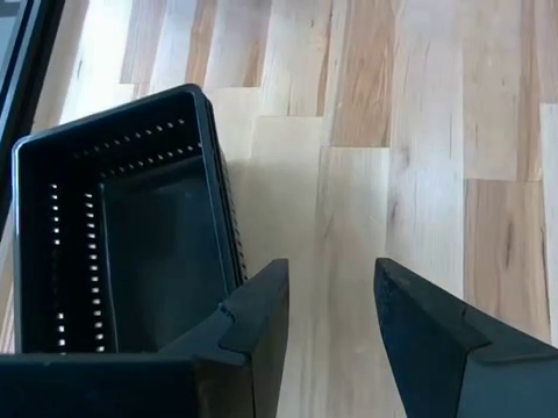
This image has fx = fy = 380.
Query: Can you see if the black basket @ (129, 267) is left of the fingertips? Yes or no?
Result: Yes.
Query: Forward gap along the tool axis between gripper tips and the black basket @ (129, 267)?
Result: 11.4 cm.
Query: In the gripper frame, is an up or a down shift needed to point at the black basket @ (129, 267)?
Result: Down.
